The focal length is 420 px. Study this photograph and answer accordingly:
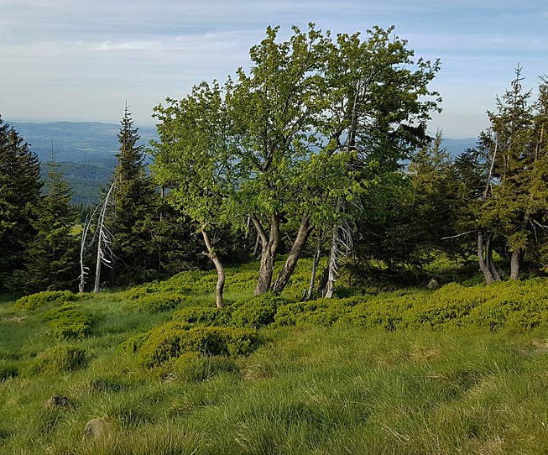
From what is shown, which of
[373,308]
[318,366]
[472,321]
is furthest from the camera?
[373,308]

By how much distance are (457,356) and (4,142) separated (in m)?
45.1

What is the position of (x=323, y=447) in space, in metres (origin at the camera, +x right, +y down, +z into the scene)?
(0.52, 2.32, 4.32)

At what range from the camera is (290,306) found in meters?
14.5

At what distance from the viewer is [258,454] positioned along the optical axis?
424 centimetres

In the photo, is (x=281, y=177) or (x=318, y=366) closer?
(x=318, y=366)

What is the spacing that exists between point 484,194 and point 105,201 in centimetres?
2473

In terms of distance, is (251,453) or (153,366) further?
(153,366)

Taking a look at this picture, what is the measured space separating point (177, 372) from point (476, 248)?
18.8 m

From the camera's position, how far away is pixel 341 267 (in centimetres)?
2132

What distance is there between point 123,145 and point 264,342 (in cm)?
3333

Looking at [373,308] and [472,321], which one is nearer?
[472,321]

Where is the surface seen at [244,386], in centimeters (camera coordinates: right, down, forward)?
(-50, 267, 688)

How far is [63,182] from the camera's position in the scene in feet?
114

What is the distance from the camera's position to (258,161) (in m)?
17.7

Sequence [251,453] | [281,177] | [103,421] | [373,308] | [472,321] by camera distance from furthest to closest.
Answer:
1. [281,177]
2. [373,308]
3. [472,321]
4. [103,421]
5. [251,453]

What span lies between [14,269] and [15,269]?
0.19 metres

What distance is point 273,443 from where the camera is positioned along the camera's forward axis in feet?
14.6

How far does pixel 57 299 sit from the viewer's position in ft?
80.6

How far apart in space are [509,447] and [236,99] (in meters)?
15.9

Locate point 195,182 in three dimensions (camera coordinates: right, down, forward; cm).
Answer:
(-343, -194, 1835)

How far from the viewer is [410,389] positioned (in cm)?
595

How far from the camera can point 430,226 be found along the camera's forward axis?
20764mm
